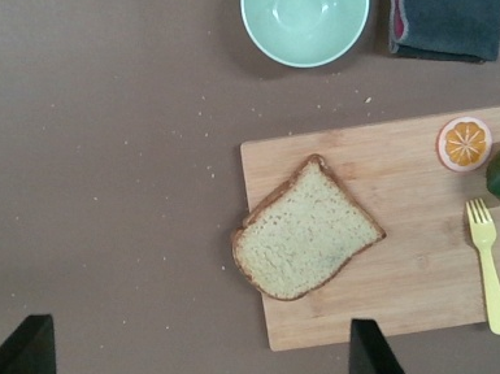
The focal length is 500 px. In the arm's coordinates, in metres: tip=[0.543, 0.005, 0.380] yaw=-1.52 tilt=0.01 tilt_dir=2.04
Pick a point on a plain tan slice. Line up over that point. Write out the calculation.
Plain tan slice: pixel (308, 247)
Spot straight below the gripper: (230, 159)
Error right in the image ≈ 0.081 m
Error up in the image ≈ -0.090 m
Image right, in the arm's axes = (cos(yaw), sin(yaw)) = (cos(-1.52), sin(-1.52)) = (0.051, -0.999)
Image up, in the arm's axes = (-sin(yaw), cos(yaw)) = (0.999, 0.051)
Move = error right × image right + error up × image up = 0.081 × (0.051, -0.999) + (-0.090) × (0.999, 0.051) = (-0.086, -0.086) m
Goal = tip + move = (0.543, 0.005) + (-0.086, -0.086) = (0.457, -0.081) m
Distance to move = √((-0.086)² + (-0.086)²) = 0.122 m
Lined up before moving (within 0.02 m)? 0.122 ≥ 0.02, so no
